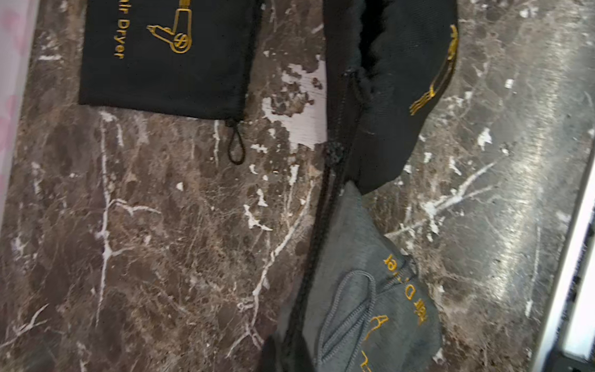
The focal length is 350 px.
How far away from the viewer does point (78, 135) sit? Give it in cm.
47.7 cm

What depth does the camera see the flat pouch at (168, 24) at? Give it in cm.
42.7 cm

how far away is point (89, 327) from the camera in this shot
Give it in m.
0.498 m

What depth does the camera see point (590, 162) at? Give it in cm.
34.1 cm

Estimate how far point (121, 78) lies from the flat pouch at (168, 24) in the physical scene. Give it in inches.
3.6 in

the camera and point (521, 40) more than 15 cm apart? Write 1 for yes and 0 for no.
1

